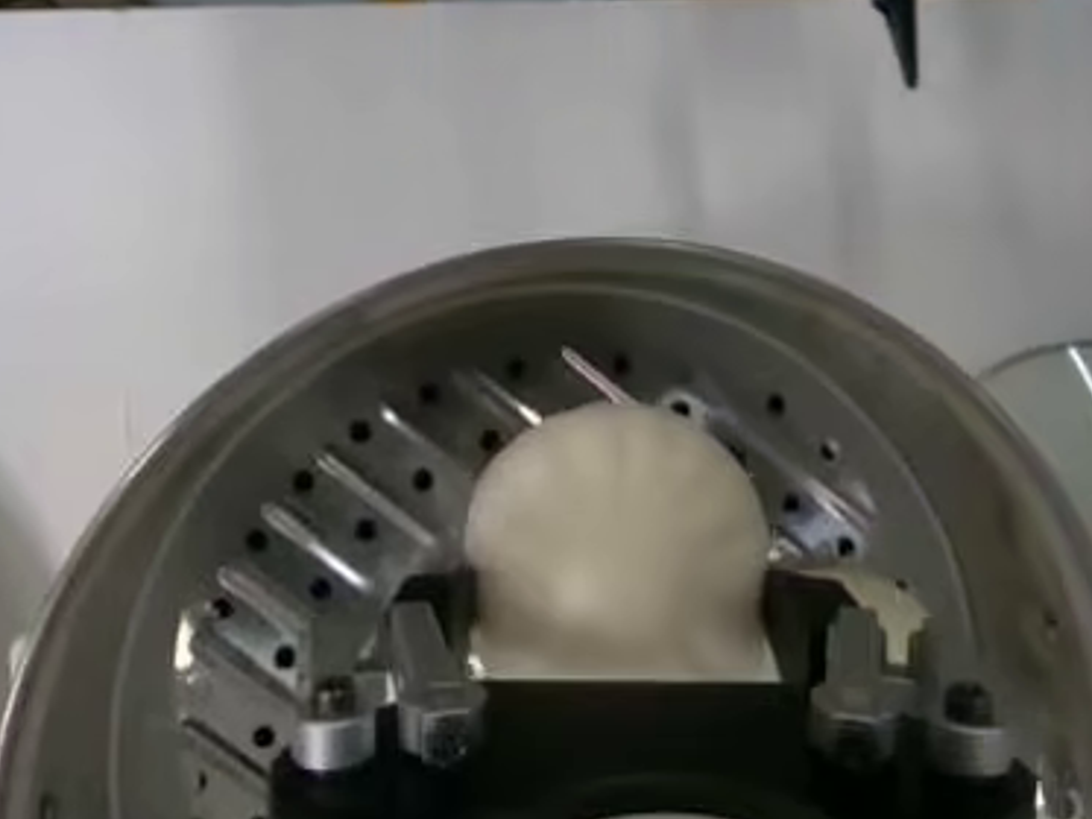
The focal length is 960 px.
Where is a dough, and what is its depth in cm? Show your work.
Pixel: (616, 533)
Edge pixels: (466, 542), (768, 542)
Span in the image = 768 - 466 = 302 px
Real span ≈ 7.4 cm
Depth = focal length * real span / span in the image = 960 * 7.4 / 302 = 23.5 cm
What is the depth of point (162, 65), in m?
0.43
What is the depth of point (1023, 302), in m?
0.51
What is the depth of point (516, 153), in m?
0.46
